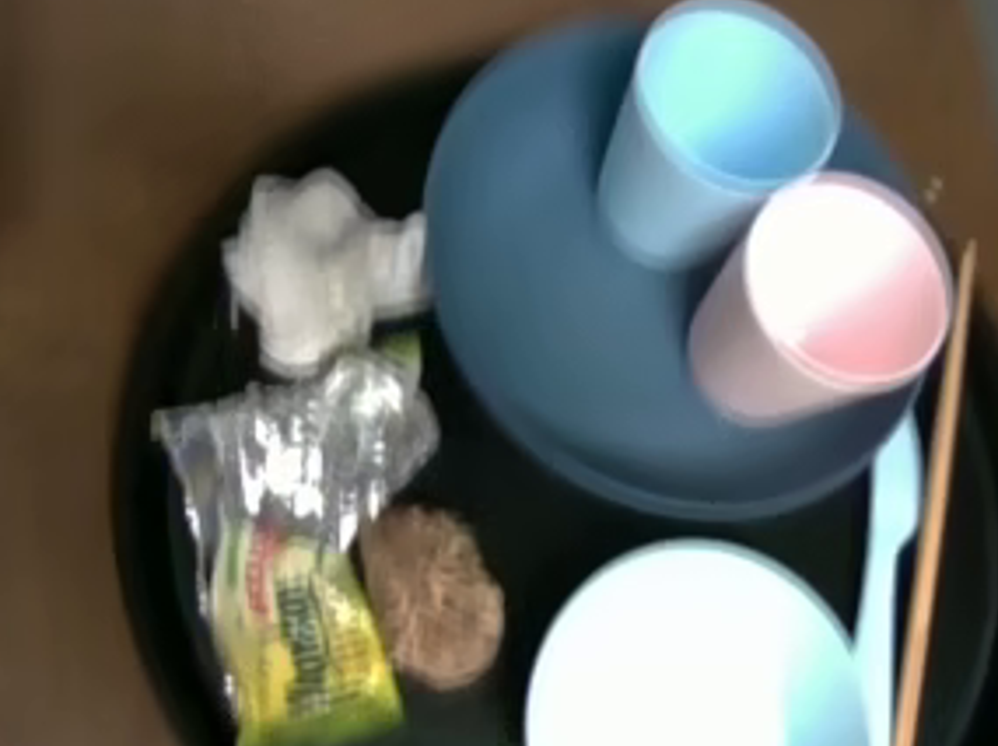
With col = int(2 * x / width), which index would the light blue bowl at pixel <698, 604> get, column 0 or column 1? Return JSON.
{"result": "column 1"}
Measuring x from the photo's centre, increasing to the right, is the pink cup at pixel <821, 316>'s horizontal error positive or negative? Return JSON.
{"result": "positive"}
